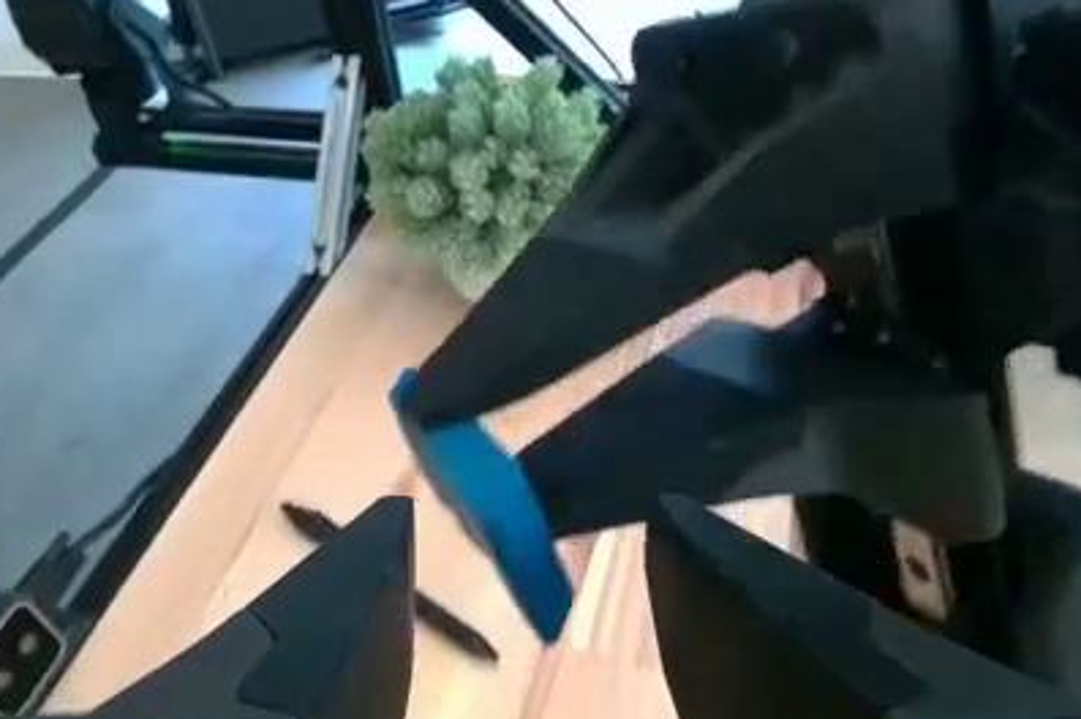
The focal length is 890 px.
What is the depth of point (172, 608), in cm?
44.1
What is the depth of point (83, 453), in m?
1.711
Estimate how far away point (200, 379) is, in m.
1.817
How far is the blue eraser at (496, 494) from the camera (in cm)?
11.7
